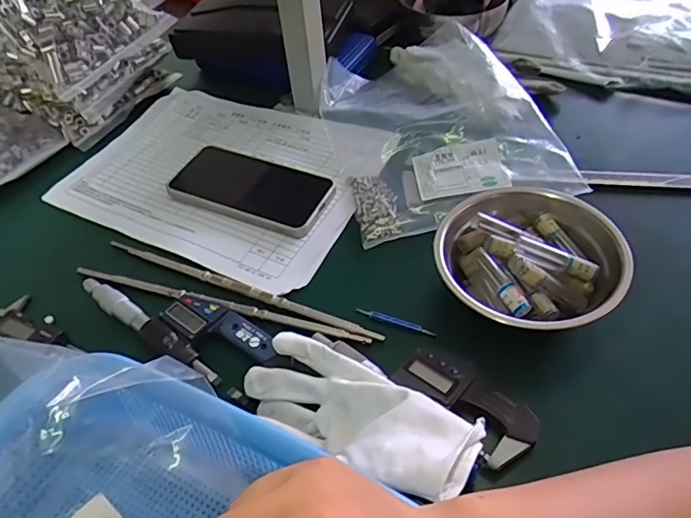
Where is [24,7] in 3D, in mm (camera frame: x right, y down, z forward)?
(-307, -240, 488)

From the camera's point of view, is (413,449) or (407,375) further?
(407,375)

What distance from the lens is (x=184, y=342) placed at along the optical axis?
0.369 m

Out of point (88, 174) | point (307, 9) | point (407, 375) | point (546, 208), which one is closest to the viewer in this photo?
point (407, 375)

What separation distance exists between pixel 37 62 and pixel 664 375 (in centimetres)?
59.7

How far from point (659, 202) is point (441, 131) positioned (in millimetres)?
192

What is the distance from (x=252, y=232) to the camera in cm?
45.7

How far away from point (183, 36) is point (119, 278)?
14.33 inches

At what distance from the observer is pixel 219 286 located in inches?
16.20

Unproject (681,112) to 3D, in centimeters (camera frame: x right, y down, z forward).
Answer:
(31.1, -13.6, 47.2)

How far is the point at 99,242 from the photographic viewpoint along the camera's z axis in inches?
18.30

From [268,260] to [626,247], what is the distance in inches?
10.64

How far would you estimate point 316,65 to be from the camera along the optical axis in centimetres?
52.3

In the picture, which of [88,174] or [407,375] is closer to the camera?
[407,375]

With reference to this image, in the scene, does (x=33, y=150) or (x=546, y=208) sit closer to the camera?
(x=546, y=208)

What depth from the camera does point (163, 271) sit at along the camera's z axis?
433 millimetres

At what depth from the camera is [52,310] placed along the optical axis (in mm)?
423

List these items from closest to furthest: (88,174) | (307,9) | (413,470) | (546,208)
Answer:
(413,470) < (546,208) < (307,9) < (88,174)

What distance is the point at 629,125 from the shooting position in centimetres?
53.2

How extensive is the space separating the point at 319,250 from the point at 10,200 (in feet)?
1.066

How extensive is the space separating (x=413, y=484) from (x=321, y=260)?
21.7 cm

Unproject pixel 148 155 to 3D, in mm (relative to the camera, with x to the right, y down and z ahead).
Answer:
(-210, -111, 546)

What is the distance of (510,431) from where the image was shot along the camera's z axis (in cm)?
30.8
